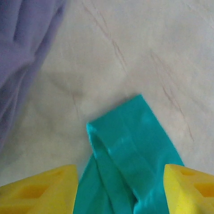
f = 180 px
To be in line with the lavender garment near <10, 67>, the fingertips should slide 4.0 cm left.
